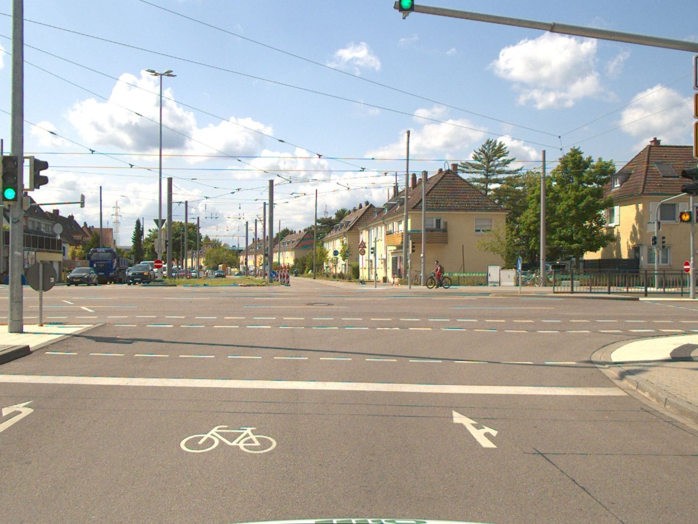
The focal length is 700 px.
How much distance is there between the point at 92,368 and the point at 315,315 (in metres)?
8.93

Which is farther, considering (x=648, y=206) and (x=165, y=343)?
(x=648, y=206)

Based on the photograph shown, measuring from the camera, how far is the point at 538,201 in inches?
2090

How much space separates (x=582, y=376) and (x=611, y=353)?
2410 millimetres

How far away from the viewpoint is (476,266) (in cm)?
6407

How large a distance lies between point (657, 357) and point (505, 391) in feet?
12.9

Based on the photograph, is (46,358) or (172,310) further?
(172,310)

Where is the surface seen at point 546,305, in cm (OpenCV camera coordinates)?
(591, 124, 2118)

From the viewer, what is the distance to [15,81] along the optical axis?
13055 millimetres

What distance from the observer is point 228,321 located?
16.0 m

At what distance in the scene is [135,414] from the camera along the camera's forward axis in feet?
22.6

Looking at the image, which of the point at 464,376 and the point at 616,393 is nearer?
the point at 616,393

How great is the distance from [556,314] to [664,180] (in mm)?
36956

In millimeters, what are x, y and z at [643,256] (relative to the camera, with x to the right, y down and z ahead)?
(20444, -365, 49388)

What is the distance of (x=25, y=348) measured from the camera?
1037cm

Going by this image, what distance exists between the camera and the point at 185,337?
13.2 metres

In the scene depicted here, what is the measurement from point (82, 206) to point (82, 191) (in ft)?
3.87

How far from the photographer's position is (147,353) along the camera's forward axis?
35.7 ft

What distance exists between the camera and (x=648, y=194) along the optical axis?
49164mm

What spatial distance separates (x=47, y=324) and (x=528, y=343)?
9.97 metres

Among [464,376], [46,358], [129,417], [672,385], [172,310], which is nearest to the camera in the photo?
[129,417]

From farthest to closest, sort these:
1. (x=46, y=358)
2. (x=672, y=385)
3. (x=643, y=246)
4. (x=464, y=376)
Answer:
(x=643, y=246)
(x=46, y=358)
(x=464, y=376)
(x=672, y=385)

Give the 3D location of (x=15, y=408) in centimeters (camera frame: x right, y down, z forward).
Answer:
(-329, 139, 691)
